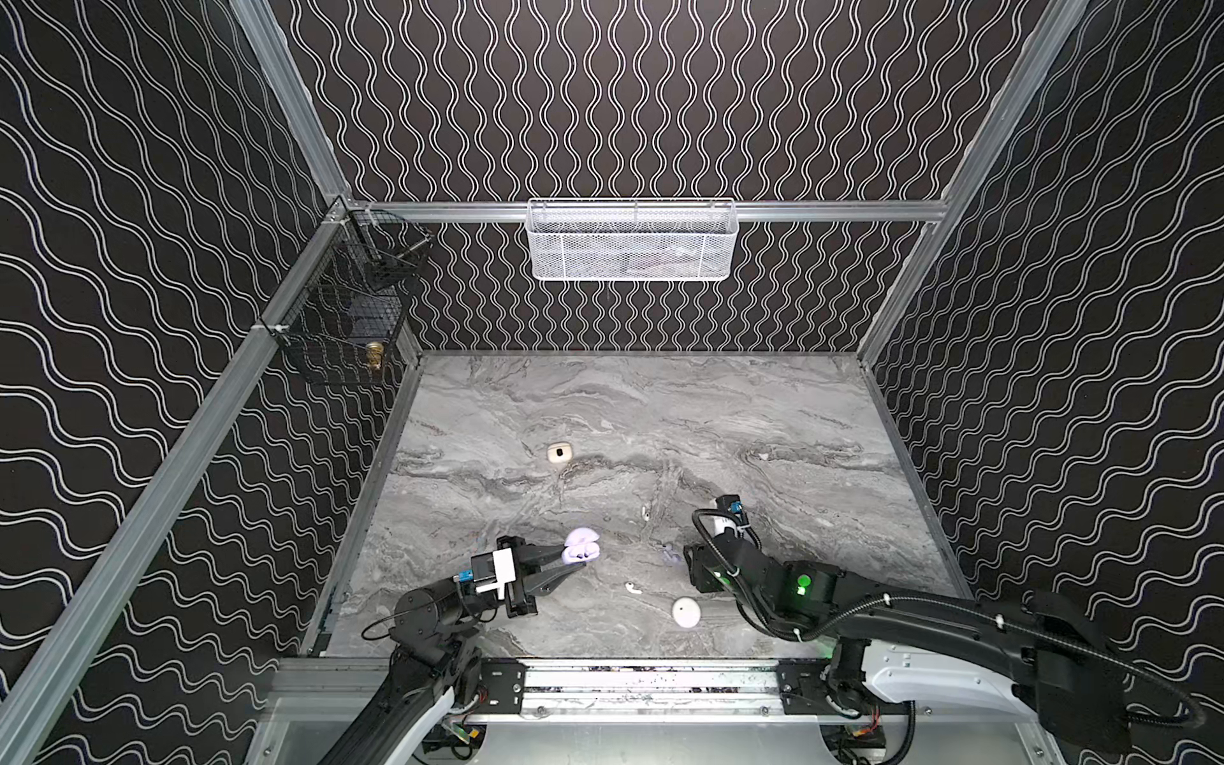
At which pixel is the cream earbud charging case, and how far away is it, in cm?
(558, 453), 101.7 cm
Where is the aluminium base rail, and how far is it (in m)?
(799, 702), 0.741 m
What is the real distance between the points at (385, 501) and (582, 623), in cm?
47.9
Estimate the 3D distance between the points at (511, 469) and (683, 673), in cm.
51.0
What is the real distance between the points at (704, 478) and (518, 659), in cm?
49.0
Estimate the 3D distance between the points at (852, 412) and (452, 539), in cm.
92.1
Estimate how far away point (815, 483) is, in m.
0.997
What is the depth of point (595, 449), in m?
1.051
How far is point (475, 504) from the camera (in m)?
0.970
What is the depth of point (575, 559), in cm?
60.4
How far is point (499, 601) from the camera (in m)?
0.597
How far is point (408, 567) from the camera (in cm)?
88.7
